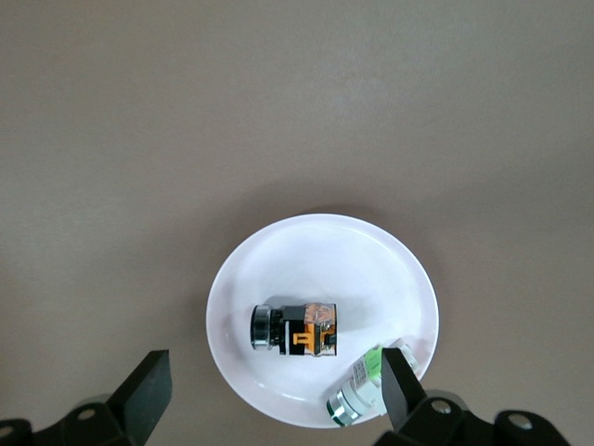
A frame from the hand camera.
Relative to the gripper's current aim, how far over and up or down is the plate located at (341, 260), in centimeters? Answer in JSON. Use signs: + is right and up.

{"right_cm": 4.6, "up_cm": 1.6}

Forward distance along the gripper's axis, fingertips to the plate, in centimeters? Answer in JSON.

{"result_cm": 12.6}

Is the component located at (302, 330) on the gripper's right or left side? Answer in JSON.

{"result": "right"}

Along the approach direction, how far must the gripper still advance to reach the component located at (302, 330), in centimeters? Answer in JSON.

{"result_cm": 10.3}

